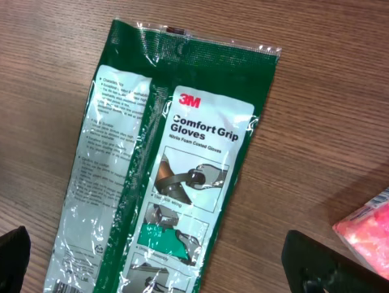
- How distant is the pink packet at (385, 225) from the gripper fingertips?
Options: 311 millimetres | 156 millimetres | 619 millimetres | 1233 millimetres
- 156 millimetres
